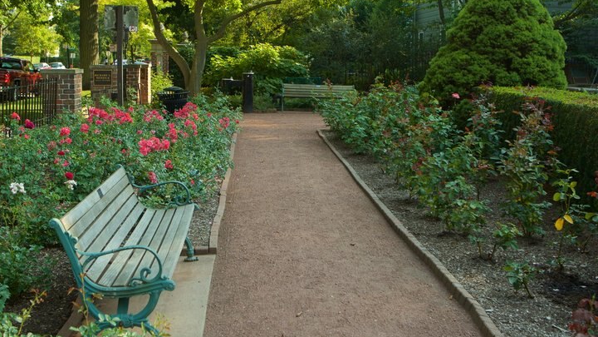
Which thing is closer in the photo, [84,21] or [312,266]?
[312,266]

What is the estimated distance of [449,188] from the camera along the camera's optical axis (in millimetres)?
7343

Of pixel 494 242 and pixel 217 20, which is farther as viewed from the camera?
pixel 217 20

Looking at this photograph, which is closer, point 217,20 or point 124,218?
point 124,218

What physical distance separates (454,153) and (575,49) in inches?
895

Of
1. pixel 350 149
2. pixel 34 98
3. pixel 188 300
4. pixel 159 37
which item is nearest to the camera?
pixel 188 300

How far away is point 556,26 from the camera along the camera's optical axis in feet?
90.7

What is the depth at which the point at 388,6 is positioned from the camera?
1233 inches

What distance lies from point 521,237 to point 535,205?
0.54 meters

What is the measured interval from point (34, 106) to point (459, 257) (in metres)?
7.61

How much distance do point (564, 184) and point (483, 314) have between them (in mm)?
1684

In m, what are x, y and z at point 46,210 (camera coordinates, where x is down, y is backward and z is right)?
(0.37, -6.44, -2.23)

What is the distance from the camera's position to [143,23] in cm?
4004

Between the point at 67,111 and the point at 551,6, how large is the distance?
23.1 metres

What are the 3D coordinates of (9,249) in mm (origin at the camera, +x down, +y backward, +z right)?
(592, -5357, -2128)

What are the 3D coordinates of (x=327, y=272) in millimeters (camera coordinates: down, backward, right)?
(905, -6442, 249)

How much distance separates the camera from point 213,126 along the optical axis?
11.6 m

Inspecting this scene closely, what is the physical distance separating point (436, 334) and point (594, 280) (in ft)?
5.81

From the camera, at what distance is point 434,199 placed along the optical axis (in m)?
7.66

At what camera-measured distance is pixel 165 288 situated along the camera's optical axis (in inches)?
170

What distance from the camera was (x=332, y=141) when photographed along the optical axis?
15.3 meters

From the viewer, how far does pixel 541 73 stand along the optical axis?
12342 millimetres

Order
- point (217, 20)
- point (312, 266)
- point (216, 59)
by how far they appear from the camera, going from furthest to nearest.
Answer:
1. point (217, 20)
2. point (216, 59)
3. point (312, 266)
